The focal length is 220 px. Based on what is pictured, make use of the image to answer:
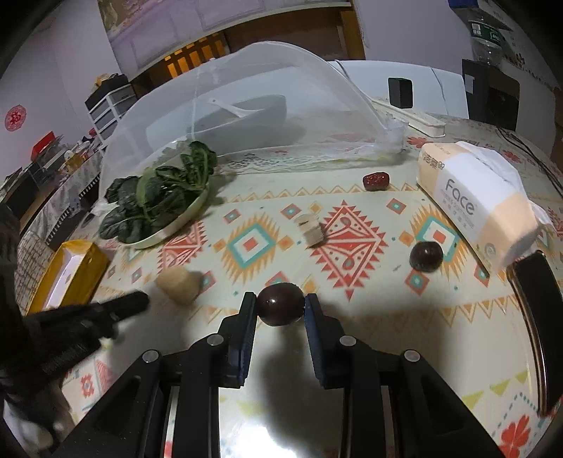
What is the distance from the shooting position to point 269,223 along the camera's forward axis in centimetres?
22.5

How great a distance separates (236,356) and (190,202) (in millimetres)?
223

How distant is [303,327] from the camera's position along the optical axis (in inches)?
5.69

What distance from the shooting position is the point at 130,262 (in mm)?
248

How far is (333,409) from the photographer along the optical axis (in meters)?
0.10

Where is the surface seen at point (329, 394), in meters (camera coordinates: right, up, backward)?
(0.032, -0.095, -0.109)

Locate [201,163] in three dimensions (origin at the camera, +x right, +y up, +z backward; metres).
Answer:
(-0.100, 0.105, -0.257)

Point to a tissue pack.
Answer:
(471, 200)

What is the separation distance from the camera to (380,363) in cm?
6.4

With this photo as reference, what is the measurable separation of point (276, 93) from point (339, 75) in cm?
11.8

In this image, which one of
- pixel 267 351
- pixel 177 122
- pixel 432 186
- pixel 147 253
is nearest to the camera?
pixel 267 351

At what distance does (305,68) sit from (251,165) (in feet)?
0.57

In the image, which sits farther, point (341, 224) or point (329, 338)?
point (341, 224)

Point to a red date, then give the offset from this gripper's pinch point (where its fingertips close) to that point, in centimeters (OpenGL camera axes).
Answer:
(376, 180), offset (10.4, 10.3, -7.8)

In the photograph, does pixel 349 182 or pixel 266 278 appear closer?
pixel 266 278

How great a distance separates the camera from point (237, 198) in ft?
0.89

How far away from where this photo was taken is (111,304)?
12.2 cm

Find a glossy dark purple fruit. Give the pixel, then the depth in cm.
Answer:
(280, 304), 11.0 cm

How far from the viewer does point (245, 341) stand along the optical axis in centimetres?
7.9

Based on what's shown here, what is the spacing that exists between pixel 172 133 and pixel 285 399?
0.54 m
